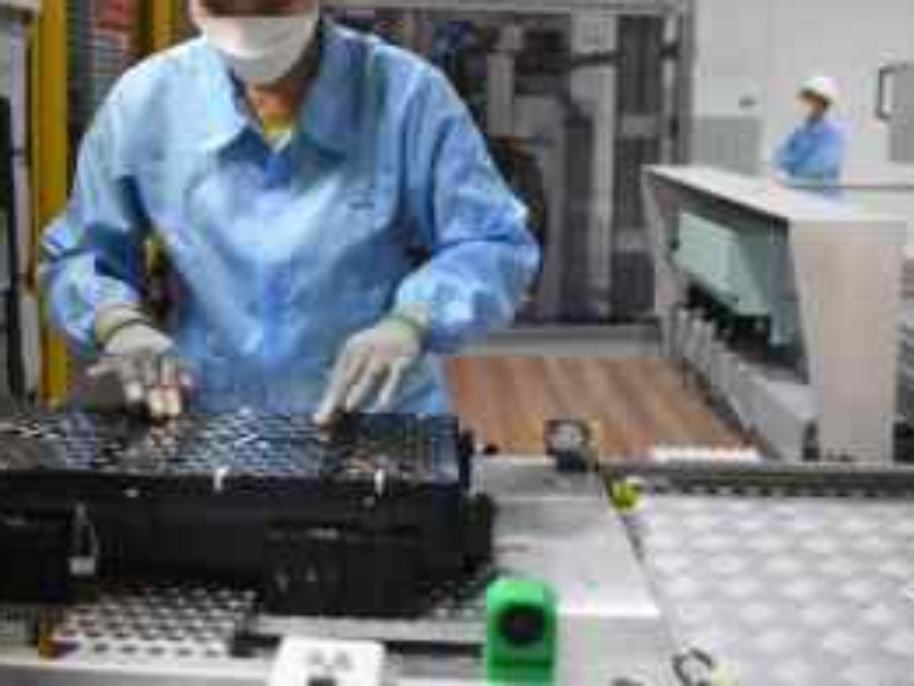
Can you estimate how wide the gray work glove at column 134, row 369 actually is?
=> Maybe 0.12 m.
